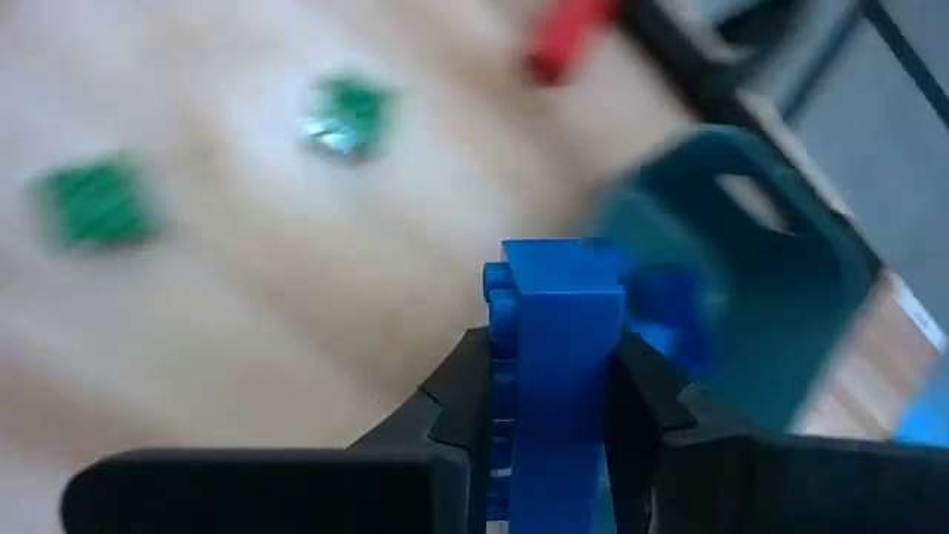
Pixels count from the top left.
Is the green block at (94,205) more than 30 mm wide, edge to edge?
yes
